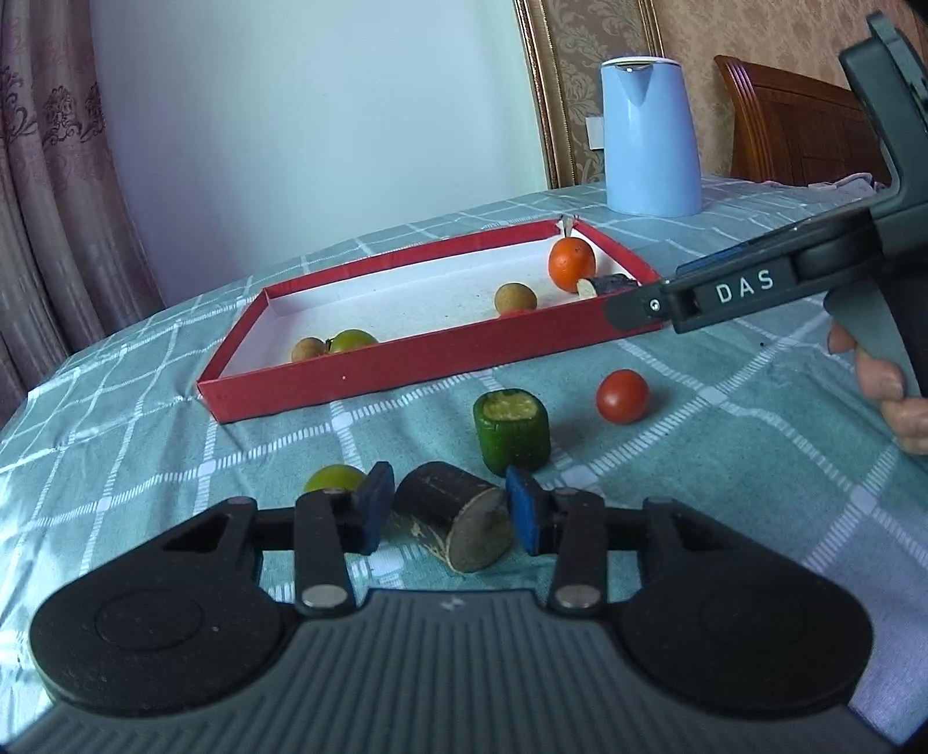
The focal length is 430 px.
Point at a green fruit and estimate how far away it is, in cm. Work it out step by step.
Position in the image: (349, 339)
Edge pixels: (327, 345), (369, 334)
Span in the image = √((369 − 327)² + (345 − 334)²) = 43 px
Real span ≈ 2.8 cm
Distance from the camera = focal length × real span / span in the image = 430 × 2.8 / 43 = 28.0 cm
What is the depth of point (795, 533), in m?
0.115
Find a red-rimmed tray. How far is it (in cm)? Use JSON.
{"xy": [423, 299], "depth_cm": 37.7}
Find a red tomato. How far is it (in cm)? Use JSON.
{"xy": [623, 394], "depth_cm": 19.5}
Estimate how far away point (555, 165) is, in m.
1.007
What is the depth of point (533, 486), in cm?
11.5
